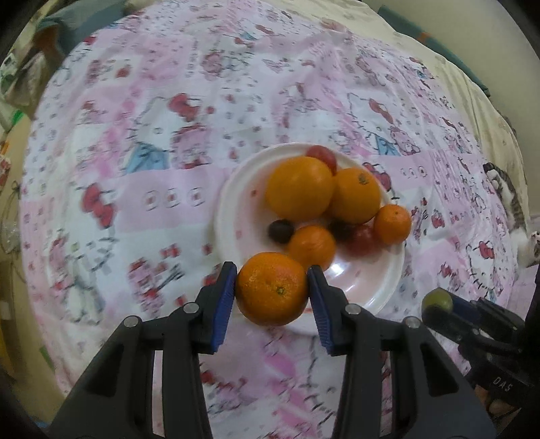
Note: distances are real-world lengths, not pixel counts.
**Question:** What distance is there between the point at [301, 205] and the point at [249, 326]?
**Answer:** About 11 cm.

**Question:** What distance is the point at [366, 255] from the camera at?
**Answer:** About 21 cm.

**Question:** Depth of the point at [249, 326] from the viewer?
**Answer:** About 16 cm.

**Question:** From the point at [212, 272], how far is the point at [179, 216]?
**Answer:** About 6 cm.

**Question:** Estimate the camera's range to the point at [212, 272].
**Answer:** About 17 cm.

